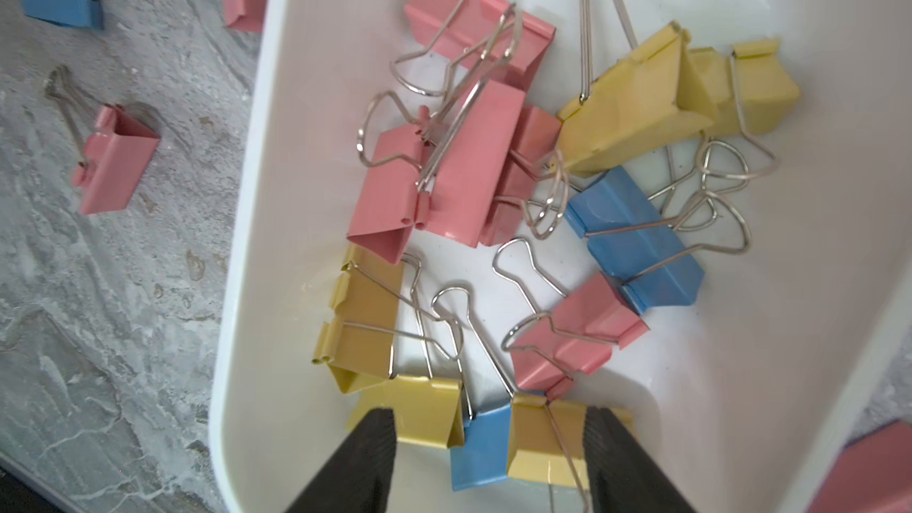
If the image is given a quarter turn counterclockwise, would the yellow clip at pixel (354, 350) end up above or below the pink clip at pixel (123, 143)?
Above
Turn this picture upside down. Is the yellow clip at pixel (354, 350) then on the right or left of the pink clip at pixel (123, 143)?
Left
